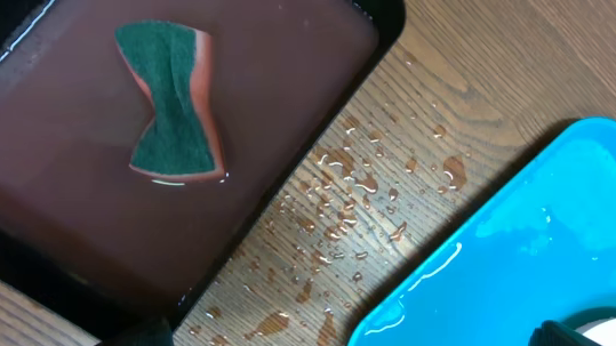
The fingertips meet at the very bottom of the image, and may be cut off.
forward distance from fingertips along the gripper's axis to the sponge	160mm
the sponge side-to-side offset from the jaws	left by 108mm
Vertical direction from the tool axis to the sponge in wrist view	up
